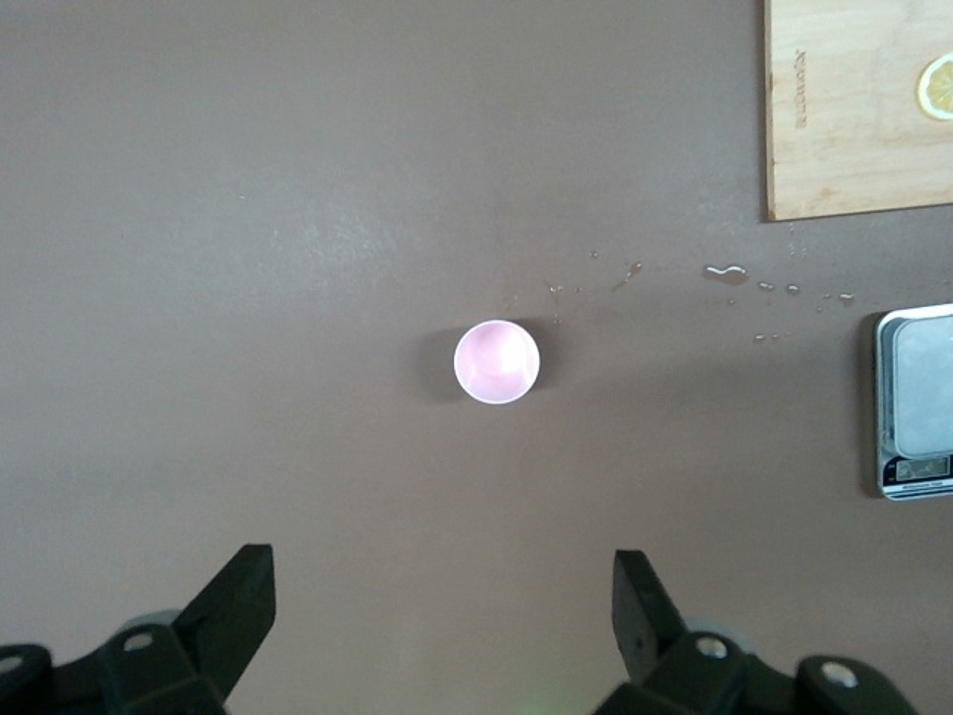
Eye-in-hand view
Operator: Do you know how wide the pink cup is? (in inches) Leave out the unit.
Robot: 3.3
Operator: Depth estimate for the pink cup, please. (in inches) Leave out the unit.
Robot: 23.7
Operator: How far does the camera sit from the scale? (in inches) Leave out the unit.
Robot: 22.1
